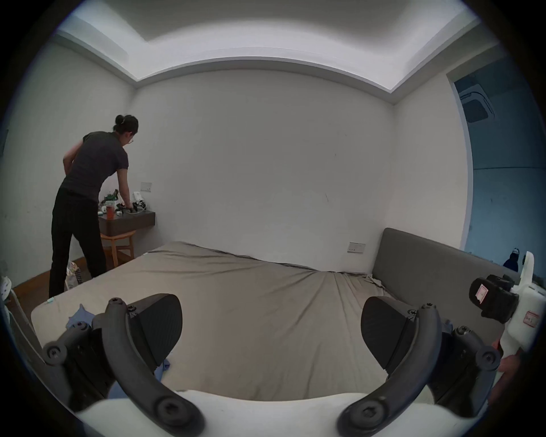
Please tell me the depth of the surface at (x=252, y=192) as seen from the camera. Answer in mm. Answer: About 1333 mm from the camera.
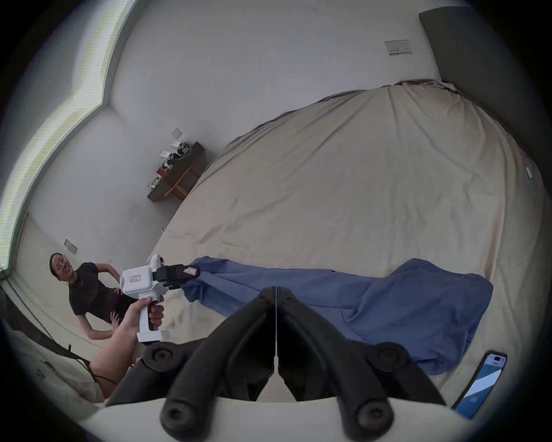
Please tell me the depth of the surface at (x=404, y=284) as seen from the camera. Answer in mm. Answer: About 186 mm from the camera.
